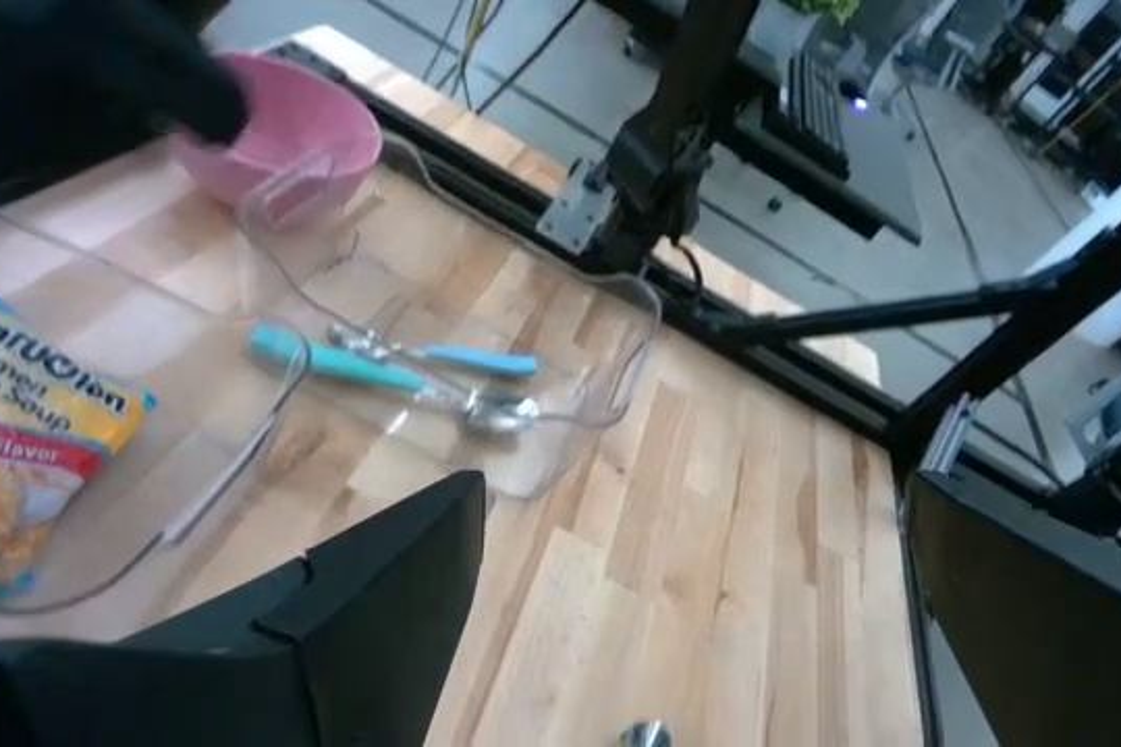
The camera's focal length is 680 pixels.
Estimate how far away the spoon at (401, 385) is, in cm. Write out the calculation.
Physical size ~ 19.5 cm
Opposite edges: (250, 343), (532, 423)
Size in pixels = sqrt((532 - 250)**2 + (423 - 343)**2) = 293 px
Distance from the camera = focal length * physical size / size in pixels = 680 * 19.5 / 293 = 45.3 cm
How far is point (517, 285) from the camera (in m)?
0.613
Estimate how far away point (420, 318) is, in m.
0.528
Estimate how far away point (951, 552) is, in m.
0.093
